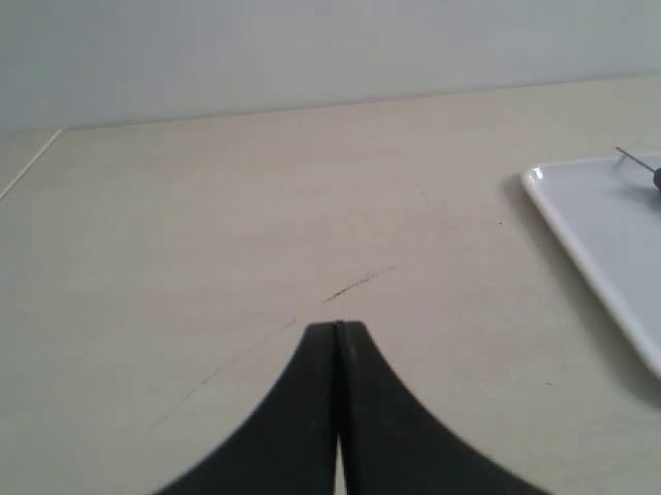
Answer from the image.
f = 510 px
the surface at column 556, row 320 camera range: 13.4 inches
the surface at column 626, row 340 camera range: 12.7 inches
the surface at column 271, row 94 camera range: 26.8 inches
the surface at column 651, row 156 camera range: 19.0 inches
the surface at column 235, row 384 camera range: 12.7 inches
the surface at column 626, row 480 camera range: 10.0 inches
